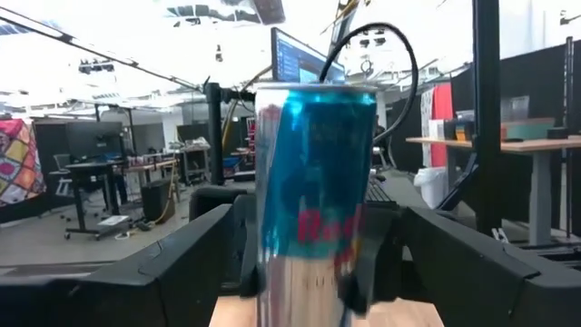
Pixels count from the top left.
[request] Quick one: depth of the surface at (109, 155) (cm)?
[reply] 380.4
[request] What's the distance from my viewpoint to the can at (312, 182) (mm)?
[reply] 110
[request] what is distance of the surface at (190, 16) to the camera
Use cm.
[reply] 354.8
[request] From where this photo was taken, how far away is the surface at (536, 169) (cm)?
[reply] 199.3
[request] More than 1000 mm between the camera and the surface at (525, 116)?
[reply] Yes.
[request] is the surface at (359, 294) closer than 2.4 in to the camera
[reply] No.
